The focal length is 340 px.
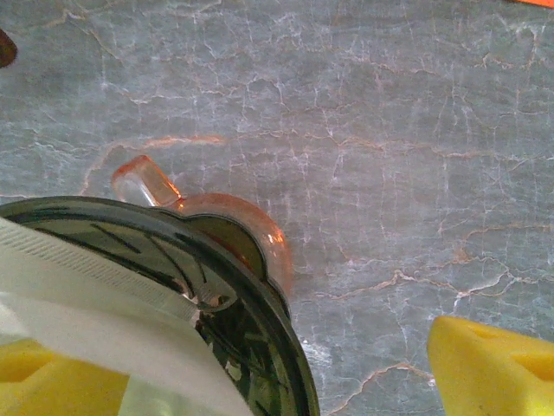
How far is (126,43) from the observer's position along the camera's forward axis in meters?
0.23

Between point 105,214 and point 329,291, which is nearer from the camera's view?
point 105,214

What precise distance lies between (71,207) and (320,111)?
7.46 inches

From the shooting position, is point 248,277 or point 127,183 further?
point 127,183

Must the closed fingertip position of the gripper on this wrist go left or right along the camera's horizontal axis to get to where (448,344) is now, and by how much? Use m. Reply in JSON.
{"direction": "right", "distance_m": 0.041}

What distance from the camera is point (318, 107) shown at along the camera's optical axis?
9.17 inches

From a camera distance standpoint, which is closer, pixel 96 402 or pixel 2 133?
pixel 96 402

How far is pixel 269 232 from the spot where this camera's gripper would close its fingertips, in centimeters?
13.6

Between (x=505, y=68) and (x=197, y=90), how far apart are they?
8.43 inches

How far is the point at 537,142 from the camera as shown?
23.6cm

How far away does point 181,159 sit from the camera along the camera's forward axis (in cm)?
23.3

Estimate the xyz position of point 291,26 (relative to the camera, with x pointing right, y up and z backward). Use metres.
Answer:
(0.007, 0.122, -0.231)

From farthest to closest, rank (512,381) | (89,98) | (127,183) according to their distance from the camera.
(89,98) → (127,183) → (512,381)

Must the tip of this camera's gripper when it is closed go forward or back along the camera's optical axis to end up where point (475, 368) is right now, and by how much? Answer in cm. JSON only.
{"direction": "back", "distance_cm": 2.1}

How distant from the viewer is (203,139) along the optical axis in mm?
233

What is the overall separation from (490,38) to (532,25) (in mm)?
30

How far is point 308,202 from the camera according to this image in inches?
9.27

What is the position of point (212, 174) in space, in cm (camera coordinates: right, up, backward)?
(-4.7, 2.1, -23.4)

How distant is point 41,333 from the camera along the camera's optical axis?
61 millimetres

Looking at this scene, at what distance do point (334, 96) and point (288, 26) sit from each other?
0.06m

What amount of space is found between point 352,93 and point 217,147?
0.10 meters

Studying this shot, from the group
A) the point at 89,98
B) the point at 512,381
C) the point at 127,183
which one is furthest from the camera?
the point at 89,98

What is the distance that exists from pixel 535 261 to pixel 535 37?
0.513 feet

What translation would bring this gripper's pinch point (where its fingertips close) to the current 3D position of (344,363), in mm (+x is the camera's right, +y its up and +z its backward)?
(45, -78, -147)

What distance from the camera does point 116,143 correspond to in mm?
232

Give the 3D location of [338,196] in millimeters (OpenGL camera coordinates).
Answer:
(41, 6, -236)

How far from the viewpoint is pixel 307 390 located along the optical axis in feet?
0.25
